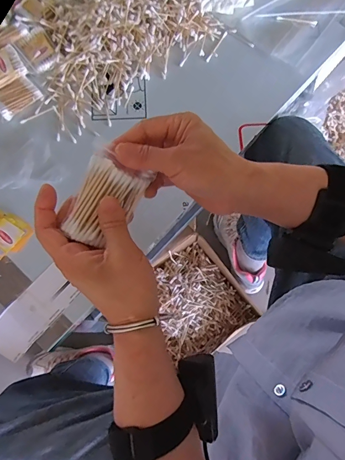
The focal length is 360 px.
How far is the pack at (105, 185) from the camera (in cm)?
32.3
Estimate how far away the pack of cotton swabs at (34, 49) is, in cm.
58.7
